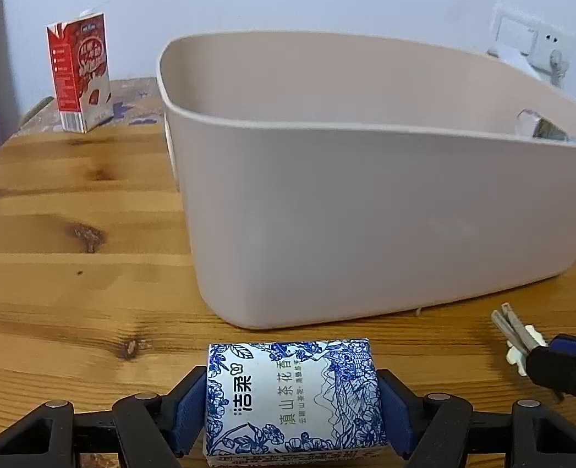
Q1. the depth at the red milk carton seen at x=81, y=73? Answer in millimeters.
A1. roughly 385mm

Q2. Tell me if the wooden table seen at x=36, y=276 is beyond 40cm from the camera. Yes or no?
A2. no

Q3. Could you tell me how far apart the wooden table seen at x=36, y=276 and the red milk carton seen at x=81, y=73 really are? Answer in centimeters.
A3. roughly 25.8cm

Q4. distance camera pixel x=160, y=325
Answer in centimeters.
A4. roughly 21.6cm

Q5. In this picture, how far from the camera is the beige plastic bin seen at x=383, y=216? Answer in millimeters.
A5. roughly 164mm

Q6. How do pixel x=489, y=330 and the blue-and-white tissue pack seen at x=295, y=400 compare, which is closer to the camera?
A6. the blue-and-white tissue pack seen at x=295, y=400

